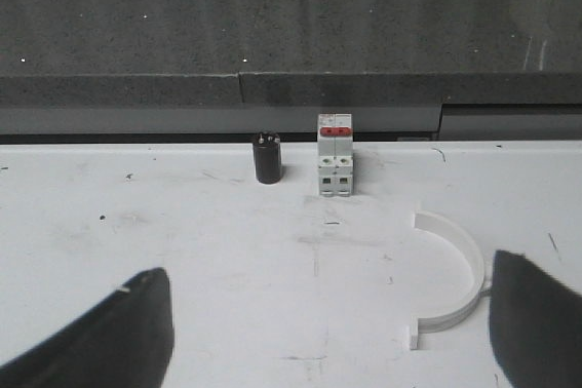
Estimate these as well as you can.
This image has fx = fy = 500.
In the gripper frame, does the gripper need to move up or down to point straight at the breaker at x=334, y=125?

Down

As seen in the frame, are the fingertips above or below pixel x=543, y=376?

Above

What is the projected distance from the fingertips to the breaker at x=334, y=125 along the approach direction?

About 394 mm

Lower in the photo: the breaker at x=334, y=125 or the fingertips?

The fingertips

